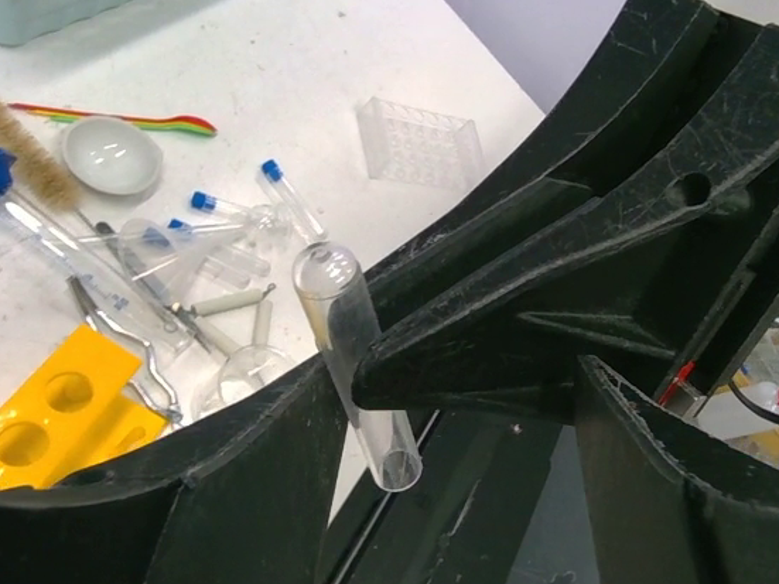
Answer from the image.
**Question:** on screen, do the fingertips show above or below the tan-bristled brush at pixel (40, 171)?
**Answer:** below

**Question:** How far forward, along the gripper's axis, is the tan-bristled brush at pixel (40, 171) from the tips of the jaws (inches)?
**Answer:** 9.7 in

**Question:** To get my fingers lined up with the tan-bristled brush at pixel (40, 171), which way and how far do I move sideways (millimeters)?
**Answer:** left 303 mm

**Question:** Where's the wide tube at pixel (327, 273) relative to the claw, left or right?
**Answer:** left

